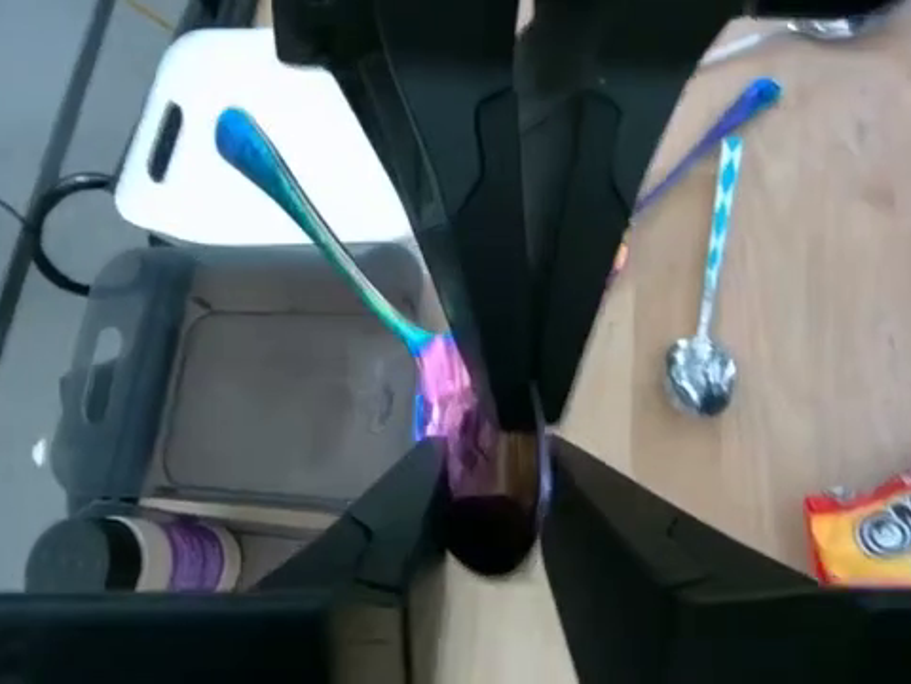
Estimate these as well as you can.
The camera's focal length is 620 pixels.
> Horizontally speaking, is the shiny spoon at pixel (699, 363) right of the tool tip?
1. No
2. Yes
2.
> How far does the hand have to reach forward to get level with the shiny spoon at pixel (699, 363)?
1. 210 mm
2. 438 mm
1.
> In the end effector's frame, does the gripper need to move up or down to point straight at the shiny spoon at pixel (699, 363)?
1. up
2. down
2.
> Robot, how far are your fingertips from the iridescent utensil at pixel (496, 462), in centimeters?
0.9 cm
